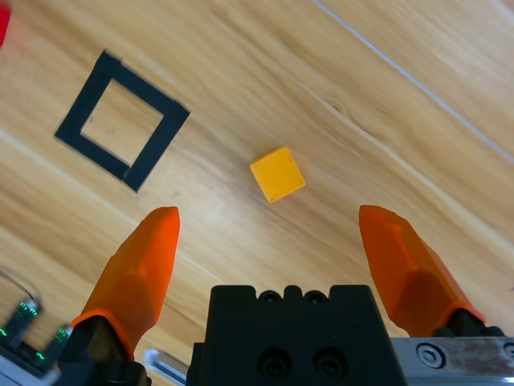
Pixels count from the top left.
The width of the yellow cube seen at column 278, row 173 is 0.039 metres.
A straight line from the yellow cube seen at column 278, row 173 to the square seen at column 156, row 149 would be 0.131 metres long.
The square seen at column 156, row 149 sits 0.323 metres from the camera.
